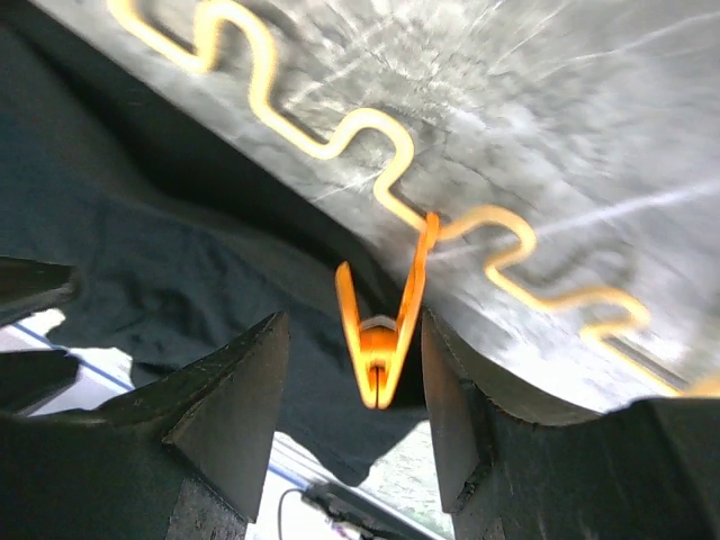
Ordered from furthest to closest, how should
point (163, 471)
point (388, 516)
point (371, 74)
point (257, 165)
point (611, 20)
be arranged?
point (388, 516) → point (257, 165) → point (371, 74) → point (611, 20) → point (163, 471)

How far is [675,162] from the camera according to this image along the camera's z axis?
0.389ft

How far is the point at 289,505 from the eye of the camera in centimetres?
46.1

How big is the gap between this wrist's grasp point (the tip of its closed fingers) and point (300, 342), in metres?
0.093

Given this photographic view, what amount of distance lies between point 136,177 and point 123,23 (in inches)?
2.31

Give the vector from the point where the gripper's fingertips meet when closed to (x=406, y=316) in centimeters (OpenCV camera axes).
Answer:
(1.9, 0.0, 1.4)

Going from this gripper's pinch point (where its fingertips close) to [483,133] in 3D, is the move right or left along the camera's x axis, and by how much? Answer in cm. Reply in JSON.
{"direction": "right", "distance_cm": 3.9}

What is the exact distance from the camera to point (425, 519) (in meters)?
0.393

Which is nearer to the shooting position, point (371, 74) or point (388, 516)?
point (371, 74)

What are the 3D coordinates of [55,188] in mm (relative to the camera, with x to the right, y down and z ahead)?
(-149, -38, 208)

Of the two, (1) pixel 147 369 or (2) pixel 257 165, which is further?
(1) pixel 147 369

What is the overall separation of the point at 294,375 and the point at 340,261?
0.112m

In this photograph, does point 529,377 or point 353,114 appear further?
point 529,377

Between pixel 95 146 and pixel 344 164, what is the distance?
106 millimetres

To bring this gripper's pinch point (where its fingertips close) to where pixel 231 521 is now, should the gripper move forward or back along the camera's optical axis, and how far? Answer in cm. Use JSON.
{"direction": "back", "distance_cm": 5.9}

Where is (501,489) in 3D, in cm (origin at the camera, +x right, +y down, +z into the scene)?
(1.8, 3.1, 6.1)

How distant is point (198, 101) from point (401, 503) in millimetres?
361

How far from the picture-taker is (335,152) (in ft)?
0.482

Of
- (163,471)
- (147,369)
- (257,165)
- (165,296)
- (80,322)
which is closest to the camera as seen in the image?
(163,471)

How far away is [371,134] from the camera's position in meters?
0.142

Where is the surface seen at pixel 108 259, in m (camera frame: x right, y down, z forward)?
(-0.141, -0.004, 0.238)

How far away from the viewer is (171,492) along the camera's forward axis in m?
0.064

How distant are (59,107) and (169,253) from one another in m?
0.075

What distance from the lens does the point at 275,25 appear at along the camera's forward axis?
0.128 meters

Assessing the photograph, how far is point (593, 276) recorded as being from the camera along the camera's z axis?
15.3cm

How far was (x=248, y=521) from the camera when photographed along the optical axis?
0.101 m
